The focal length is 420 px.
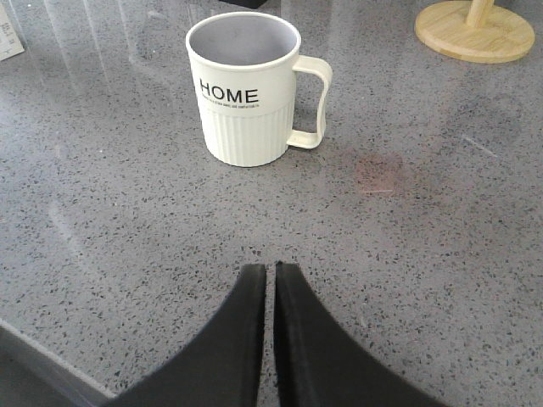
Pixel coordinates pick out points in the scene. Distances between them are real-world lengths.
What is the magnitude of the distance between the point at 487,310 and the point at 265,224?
0.511 ft

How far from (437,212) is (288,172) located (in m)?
0.120

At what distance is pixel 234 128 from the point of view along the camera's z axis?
12.56 inches

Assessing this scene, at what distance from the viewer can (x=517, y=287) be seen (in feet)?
0.906

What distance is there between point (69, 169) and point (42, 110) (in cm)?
8.7

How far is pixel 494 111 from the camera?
403mm

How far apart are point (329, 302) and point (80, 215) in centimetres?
19.3

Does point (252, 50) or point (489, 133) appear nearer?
point (252, 50)

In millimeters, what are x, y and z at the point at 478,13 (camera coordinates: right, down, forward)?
(242, -208, 487)

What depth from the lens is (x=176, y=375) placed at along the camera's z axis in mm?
64

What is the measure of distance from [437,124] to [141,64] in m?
0.307

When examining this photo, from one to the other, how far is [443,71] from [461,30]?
0.268 ft

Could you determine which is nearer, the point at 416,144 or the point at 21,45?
the point at 416,144

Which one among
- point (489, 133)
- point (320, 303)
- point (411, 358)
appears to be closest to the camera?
point (320, 303)

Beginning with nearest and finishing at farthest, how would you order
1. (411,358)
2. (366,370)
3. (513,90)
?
(366,370)
(411,358)
(513,90)

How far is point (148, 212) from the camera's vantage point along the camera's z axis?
31.6 centimetres

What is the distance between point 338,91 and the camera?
1.398ft

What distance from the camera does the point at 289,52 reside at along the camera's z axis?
0.319 meters

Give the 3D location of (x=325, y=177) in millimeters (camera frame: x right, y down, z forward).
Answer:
(46, -13, 343)

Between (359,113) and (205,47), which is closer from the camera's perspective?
(205,47)

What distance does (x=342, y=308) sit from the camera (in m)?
0.265

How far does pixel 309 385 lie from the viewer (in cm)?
6.1

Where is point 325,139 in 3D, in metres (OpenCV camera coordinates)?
(0.051, -0.049, 0.375)
